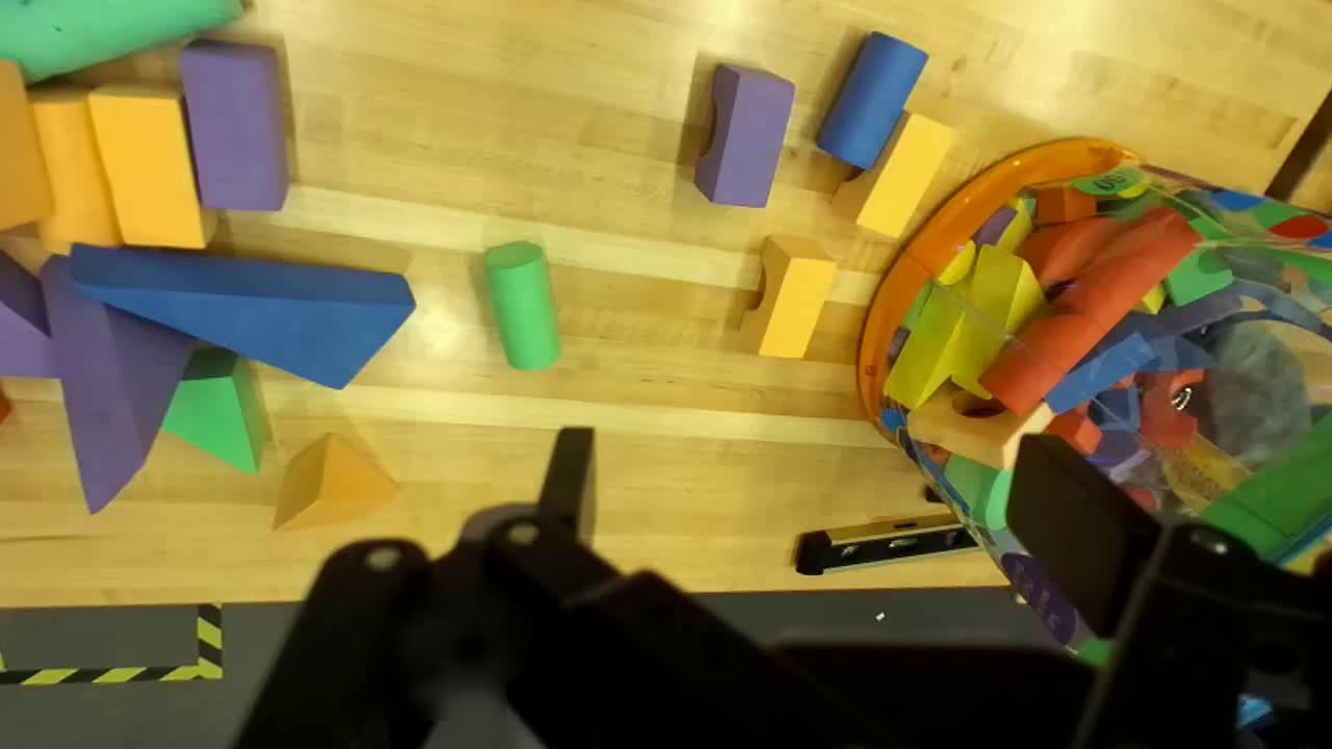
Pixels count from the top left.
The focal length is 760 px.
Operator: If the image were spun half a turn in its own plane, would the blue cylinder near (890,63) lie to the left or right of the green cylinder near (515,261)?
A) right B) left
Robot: B
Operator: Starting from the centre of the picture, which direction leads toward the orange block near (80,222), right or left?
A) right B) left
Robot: B
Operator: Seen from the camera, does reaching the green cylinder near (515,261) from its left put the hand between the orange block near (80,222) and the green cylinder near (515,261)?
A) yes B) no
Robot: A
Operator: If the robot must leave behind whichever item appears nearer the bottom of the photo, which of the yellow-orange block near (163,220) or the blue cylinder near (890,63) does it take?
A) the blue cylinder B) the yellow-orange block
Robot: A
